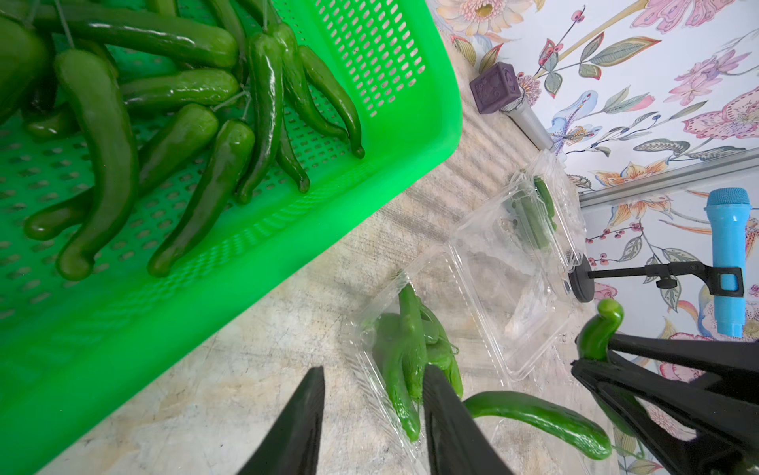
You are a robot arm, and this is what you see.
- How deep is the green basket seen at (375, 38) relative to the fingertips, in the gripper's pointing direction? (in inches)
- 8.7 in.
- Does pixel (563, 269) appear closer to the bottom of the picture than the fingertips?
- No.
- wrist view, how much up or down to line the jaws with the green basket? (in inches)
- 4.9 in up.
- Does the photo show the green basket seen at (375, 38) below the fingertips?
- No.
